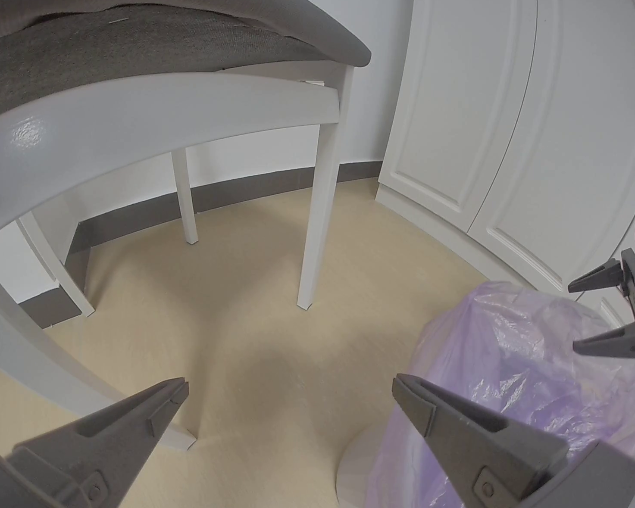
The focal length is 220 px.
As far as I can tell, point (392, 107) is 39 inches from the camera.
Measured from the camera, the closer of point (143, 303) and point (340, 91) is point (340, 91).
From the lens, point (88, 245) is about 18 inches away.
